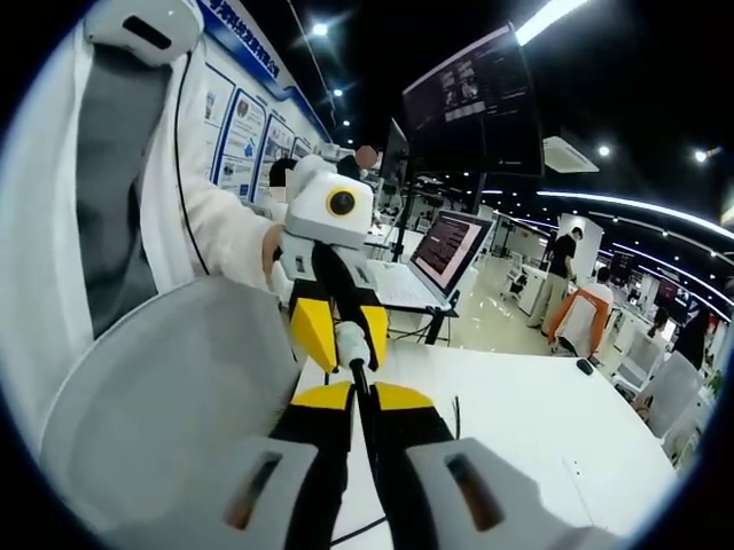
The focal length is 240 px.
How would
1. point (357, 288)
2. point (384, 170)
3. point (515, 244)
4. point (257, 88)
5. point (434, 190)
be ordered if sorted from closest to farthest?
point (357, 288), point (384, 170), point (257, 88), point (434, 190), point (515, 244)

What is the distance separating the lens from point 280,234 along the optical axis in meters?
0.210

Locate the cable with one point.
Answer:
(361, 382)

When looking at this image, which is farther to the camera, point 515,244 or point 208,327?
point 515,244

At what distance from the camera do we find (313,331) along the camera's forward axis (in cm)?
13.8

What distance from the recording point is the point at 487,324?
2.755m

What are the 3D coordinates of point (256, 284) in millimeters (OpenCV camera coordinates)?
(-137, 12, 280)

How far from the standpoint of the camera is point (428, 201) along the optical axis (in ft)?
13.811

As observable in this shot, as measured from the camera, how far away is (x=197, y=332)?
237mm

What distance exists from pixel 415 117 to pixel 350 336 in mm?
856

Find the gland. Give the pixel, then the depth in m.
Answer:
[350,342], 0.138 m

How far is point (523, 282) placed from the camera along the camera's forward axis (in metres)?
3.594

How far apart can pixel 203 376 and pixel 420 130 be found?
893 mm

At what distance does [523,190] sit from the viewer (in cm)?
416.0

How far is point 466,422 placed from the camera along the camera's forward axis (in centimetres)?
39.6

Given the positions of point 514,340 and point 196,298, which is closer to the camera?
point 196,298

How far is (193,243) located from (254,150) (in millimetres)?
2387

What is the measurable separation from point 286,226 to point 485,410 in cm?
53.7

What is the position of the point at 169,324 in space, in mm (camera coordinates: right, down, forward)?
(-214, 54, 194)
